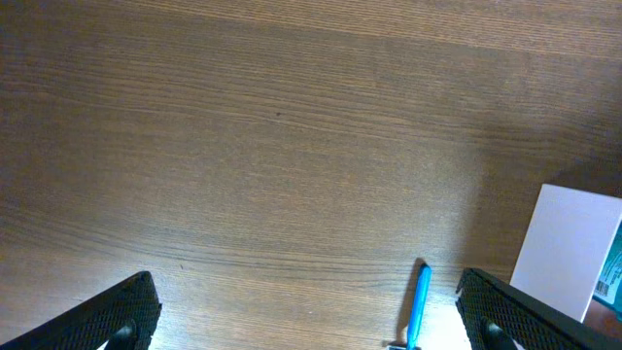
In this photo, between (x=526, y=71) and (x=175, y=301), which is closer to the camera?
(x=526, y=71)

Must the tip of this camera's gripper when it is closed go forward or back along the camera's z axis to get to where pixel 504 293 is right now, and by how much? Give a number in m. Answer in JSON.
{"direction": "back", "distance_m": 0.020}

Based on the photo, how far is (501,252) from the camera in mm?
348

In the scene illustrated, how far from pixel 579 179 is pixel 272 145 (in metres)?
0.333

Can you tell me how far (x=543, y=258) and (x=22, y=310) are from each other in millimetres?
580

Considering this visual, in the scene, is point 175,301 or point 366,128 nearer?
point 366,128

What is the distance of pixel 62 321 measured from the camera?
65mm

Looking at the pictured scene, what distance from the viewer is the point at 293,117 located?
1.110ft

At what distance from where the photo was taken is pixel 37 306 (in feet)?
1.217

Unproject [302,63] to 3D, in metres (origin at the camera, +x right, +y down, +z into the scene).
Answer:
(-0.010, -0.118, 0.332)

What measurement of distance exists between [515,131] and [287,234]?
27.0 centimetres

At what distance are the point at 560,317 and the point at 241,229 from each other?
31.9 centimetres

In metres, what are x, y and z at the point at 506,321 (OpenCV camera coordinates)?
(0.046, 0.034, 0.073)

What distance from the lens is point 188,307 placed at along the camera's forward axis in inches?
14.39

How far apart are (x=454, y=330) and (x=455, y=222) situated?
0.417ft

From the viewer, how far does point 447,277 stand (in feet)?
1.156

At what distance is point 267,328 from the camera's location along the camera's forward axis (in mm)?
366

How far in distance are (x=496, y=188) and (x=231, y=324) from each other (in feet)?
1.099

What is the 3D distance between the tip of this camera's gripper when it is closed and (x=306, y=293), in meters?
0.283

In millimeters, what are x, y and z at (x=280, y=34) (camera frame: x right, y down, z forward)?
(-34, -148, 330)

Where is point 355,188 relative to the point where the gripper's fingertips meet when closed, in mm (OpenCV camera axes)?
(47, -20, 250)

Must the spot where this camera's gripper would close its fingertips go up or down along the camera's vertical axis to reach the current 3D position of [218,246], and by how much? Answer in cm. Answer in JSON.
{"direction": "down", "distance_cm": 4.6}

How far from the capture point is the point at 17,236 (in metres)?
0.362

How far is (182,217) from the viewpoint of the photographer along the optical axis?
1.161ft

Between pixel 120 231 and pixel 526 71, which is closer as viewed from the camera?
pixel 526 71
